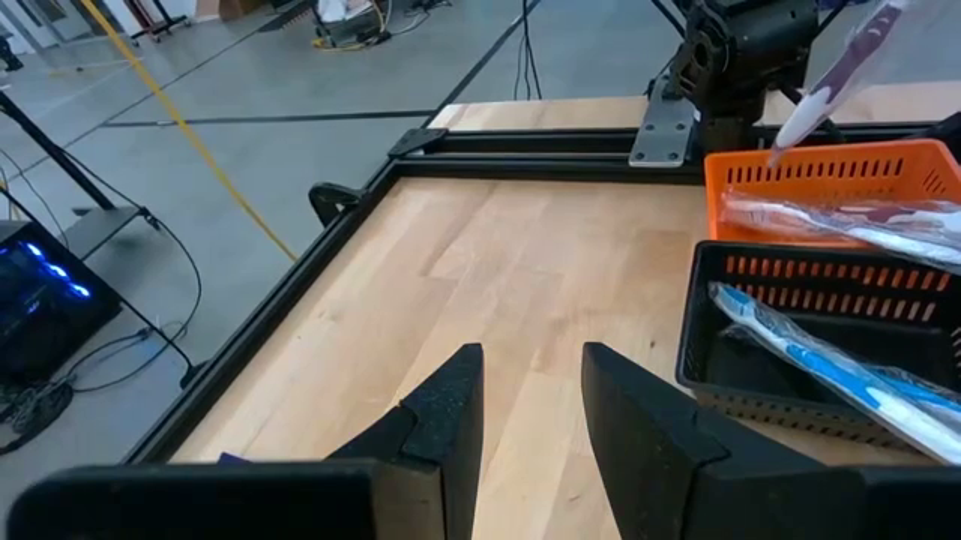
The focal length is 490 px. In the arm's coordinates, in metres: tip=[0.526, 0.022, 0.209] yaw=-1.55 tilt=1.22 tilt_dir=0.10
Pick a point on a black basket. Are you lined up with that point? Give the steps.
Black basket: at (873, 302)
Going straight down, the gripper lands: below the image
Offset right in the image ≈ 0.197 m
Offset up in the image ≈ 0.144 m
Image right, in the arm's axes = (cos(yaw), sin(yaw)) = (cos(-1.55), sin(-1.55)) = (0.021, -1.000)
Image up, in the arm's axes = (-sin(yaw), cos(yaw)) = (1.000, 0.021)
Move = offset right × image right + offset up × image up = 0.197 × (0.021, -1.000) + 0.144 × (1.000, 0.021) = (0.148, -0.194) m
Target = tip + move = (0.526, 0.022) + (0.148, -0.194) = (0.674, -0.172) m
Distance to move = √(0.148² + (-0.194)²) = 0.244 m
Lined up (within 0.02 m)? 0.244 ≥ 0.02, so no
